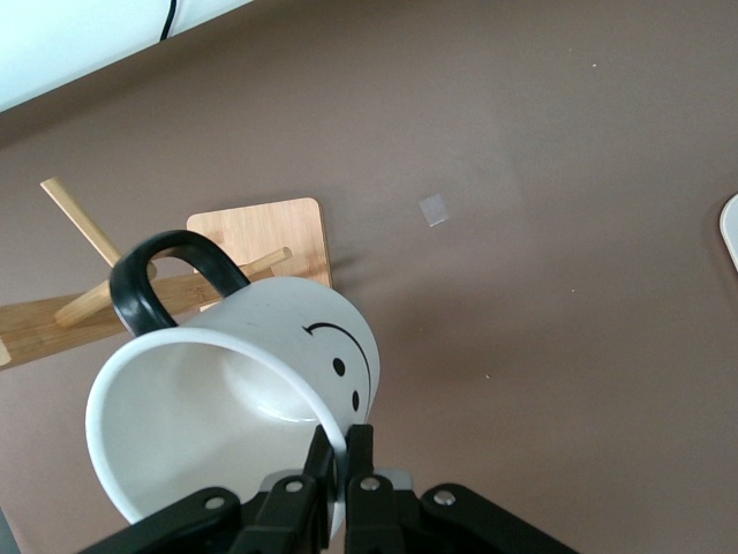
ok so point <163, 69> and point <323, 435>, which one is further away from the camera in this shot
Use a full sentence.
Of the two, point <163, 69> and point <323, 435>, the farther is point <163, 69>.
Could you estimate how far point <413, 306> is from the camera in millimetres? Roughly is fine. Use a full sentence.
Point <413, 306> appears at a camera distance of 505 mm.
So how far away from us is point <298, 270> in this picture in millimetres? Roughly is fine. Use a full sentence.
Looking through the camera, point <298, 270> is about 509 mm away.
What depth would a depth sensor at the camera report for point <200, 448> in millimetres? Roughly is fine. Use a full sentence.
From the viewpoint of this photo, point <200, 448> is 192 mm away.
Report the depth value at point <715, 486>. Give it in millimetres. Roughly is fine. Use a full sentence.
The camera is separated from point <715, 486> by 479 mm.
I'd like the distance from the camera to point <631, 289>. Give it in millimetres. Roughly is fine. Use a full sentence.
In this image, the depth of point <631, 289> is roughly 471 mm.
